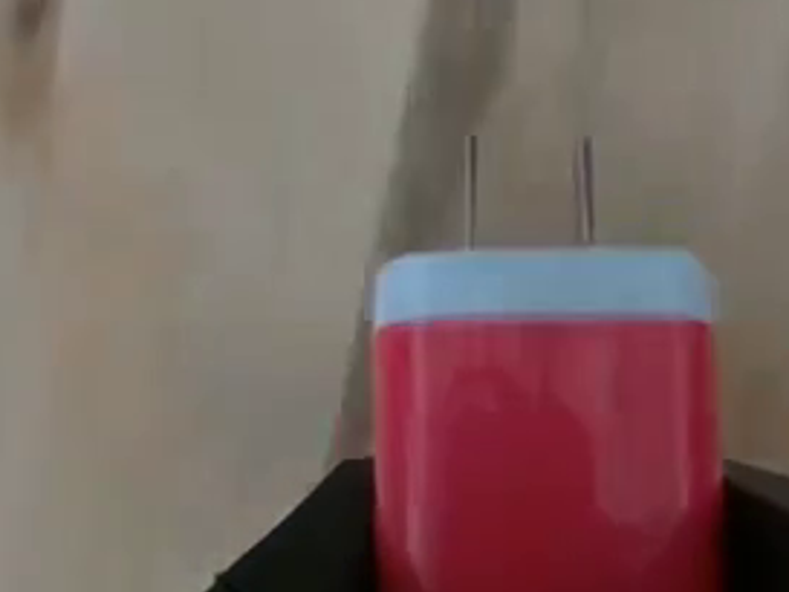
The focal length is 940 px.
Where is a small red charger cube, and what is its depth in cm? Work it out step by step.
Location: (541, 345)
Endpoints: (377, 466), (718, 466)
Size in pixels = 718 - 377 = 341 px
Real size ~ 3.0 cm
Depth = focal length * real size / size in pixels = 940 * 3.0 / 341 = 8.3 cm
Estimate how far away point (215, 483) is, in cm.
12.2
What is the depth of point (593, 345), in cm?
8.3
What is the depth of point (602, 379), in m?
0.082
